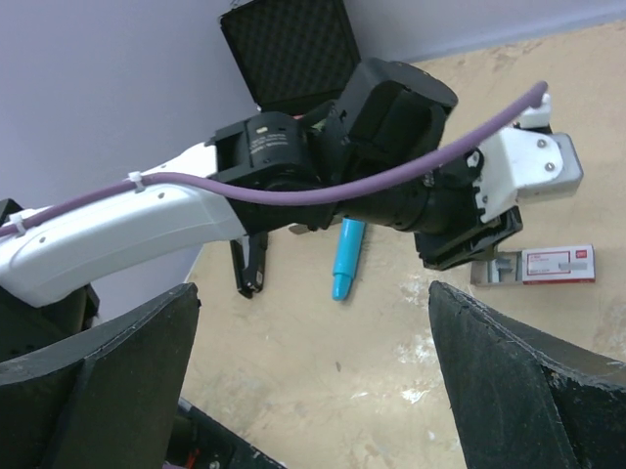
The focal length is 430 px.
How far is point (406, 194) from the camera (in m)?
0.33
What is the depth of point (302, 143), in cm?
30.0
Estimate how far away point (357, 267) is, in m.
0.63
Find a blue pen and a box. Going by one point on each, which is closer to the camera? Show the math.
Blue pen: at (350, 238), depth ≈ 62.5 cm
Box: at (560, 264), depth ≈ 45.1 cm
Compare the depths: 45.1 < 62.5
Closer: box
